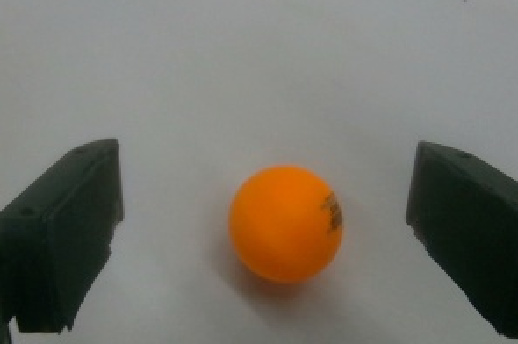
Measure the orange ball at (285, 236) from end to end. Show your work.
True size ≈ 3.8 cm
Edges: (285, 167), (285, 281)
Size in pixels = 281 - 167 = 114 px
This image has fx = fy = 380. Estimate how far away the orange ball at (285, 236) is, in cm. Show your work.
Depth = focal length · true size / size in pixels = 380 · 3.8 / 114 = 12.7 cm
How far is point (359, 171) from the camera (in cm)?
17.2
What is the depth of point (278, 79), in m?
0.199
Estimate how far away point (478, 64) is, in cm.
20.5
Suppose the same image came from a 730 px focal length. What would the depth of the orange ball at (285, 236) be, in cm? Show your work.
Depth = focal length · true size / size in pixels = 730 · 3.8 / 114 = 24.3 cm
